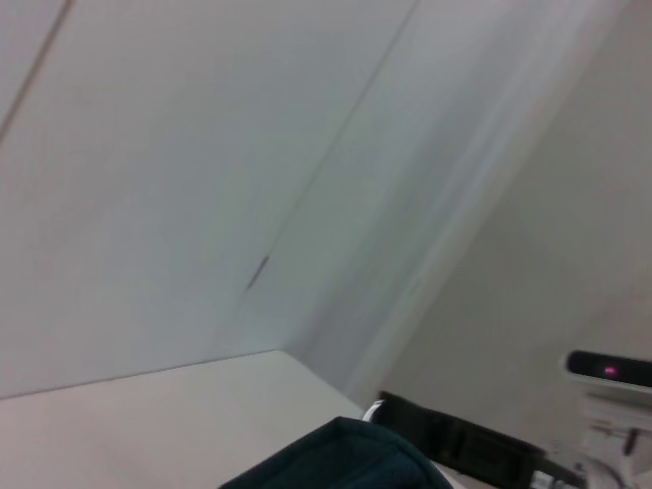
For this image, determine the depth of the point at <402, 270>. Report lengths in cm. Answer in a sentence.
The camera's distance to the point at <402, 270> comes out to 119.5 cm.
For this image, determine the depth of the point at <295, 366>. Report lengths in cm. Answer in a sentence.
The camera's distance to the point at <295, 366> comes out to 87.1 cm.
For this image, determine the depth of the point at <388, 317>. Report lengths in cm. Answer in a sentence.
The camera's distance to the point at <388, 317> comes out to 132.1 cm.
